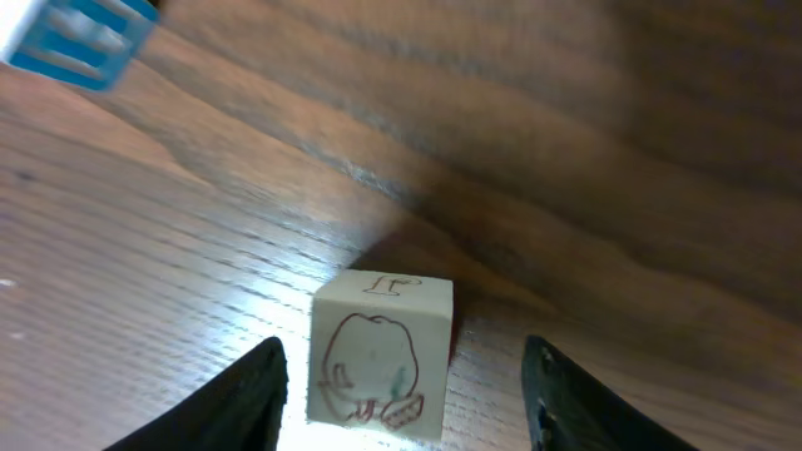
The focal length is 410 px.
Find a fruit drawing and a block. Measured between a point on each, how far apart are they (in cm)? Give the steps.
Fruit drawing: at (369, 377), depth ≈ 8.5 cm
Block: at (382, 312), depth ≈ 8.4 cm
Difference in the image plane ≈ 1.4 cm
Depth difference = 8.5 − 8.4 = 0.1 cm
Straight-line distance = √(difference in the image plane² + depth difference²) = √(1.4² + 0.1²) = 1.4 cm
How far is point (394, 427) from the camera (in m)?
0.09
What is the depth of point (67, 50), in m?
0.10
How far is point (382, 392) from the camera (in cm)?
8.5
